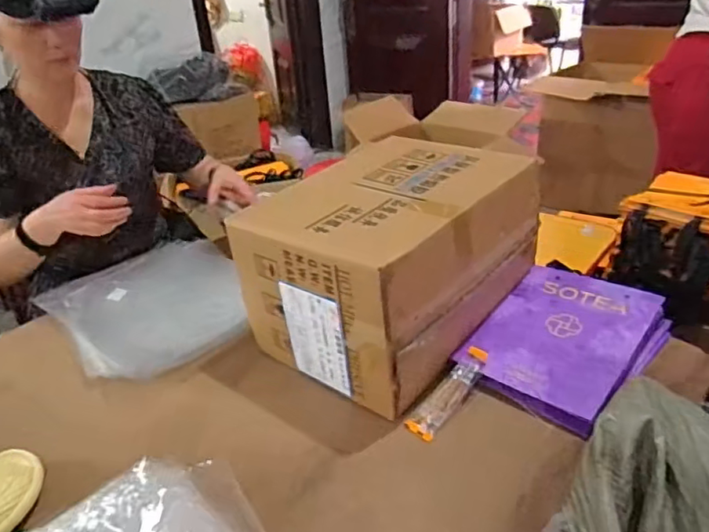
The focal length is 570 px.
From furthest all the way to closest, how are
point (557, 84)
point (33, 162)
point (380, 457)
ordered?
1. point (557, 84)
2. point (33, 162)
3. point (380, 457)

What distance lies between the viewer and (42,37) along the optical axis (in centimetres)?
98.2

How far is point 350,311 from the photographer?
694 millimetres

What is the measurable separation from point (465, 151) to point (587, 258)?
0.345m

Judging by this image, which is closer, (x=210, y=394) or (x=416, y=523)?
(x=416, y=523)

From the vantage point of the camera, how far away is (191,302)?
0.986 metres

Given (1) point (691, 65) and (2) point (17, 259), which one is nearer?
(2) point (17, 259)

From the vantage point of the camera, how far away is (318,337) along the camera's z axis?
0.765 m

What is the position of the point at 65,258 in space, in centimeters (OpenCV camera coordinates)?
(-58.8, -1.5, 115.7)

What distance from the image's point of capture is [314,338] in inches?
30.33

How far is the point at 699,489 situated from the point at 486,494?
213 mm

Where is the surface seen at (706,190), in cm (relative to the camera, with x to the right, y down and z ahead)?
(75.6, -16.3, 122.2)

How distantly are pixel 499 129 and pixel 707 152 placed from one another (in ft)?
2.461

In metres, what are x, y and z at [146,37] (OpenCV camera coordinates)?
(-0.912, -1.002, 2.491)

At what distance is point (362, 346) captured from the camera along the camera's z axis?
71.4 cm

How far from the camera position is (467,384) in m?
0.756

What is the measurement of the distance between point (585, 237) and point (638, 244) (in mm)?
148

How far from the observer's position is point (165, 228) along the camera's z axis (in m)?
1.341

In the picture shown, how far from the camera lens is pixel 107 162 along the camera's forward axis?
1.132 m

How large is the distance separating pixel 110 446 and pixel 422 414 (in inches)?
16.20

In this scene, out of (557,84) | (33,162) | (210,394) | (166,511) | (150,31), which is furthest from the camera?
(150,31)

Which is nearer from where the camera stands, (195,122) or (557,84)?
(557,84)

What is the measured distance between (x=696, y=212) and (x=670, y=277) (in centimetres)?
13.9
